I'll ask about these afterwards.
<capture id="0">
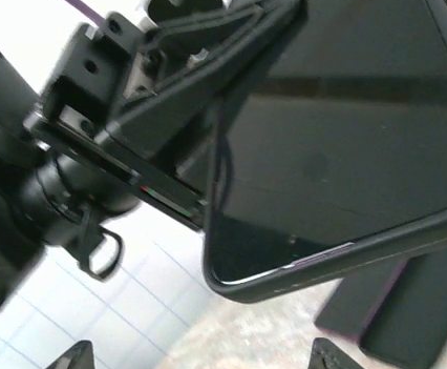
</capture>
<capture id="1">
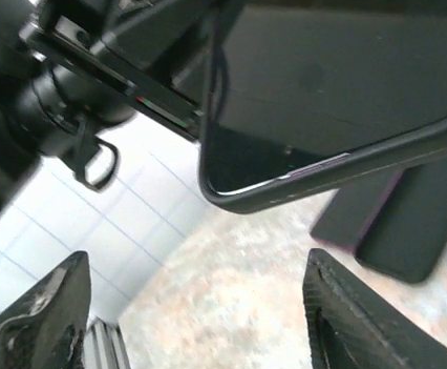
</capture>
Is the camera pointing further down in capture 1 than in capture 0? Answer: yes
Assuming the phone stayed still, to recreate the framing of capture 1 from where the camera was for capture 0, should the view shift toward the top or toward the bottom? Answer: toward the bottom
